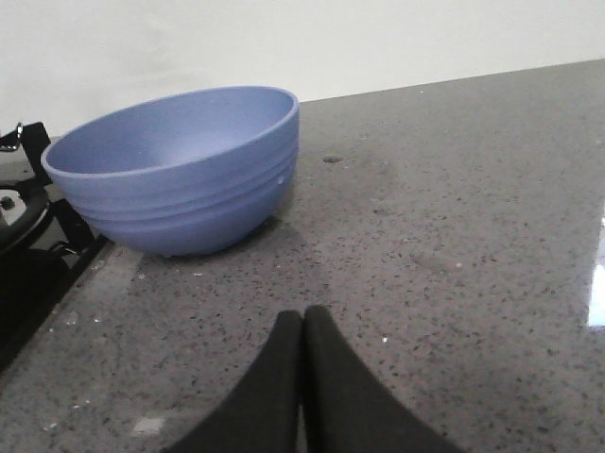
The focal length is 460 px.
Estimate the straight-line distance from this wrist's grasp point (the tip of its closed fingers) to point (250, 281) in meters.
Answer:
0.135

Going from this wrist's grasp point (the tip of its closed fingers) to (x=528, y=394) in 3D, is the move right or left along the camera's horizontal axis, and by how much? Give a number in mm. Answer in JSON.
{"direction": "right", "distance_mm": 78}

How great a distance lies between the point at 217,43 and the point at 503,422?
0.482 meters

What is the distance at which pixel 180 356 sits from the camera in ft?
0.682

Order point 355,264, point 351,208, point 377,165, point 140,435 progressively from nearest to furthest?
point 140,435 < point 355,264 < point 351,208 < point 377,165

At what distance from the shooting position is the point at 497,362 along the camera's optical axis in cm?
17.8

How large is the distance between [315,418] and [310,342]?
0.047ft

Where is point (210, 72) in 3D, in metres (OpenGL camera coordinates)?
(-0.111, 0.168, -0.540)

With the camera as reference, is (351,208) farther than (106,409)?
Yes

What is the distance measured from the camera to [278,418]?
69 millimetres

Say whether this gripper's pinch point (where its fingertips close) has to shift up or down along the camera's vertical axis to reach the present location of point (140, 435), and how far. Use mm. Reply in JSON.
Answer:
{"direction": "down", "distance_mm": 50}

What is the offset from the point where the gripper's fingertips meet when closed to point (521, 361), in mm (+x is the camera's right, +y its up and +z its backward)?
(81, -23, -59)

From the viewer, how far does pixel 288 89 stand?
54.6cm

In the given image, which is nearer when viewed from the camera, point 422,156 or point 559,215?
point 559,215

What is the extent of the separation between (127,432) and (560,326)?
6.89 inches

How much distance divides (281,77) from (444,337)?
0.417 m

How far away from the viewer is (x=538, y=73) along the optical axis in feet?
1.651

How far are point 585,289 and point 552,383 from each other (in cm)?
5.9

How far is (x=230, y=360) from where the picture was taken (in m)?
0.200

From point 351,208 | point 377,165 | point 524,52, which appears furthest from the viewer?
point 524,52

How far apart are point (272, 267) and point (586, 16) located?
0.466 metres

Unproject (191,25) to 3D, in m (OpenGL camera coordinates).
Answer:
(-0.127, 0.212, -0.515)

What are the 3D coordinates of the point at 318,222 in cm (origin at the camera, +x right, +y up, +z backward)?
(0.8, -0.4, -29.2)

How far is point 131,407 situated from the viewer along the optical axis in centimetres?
18.8

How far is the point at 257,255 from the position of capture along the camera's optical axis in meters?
0.270

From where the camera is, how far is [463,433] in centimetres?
15.5
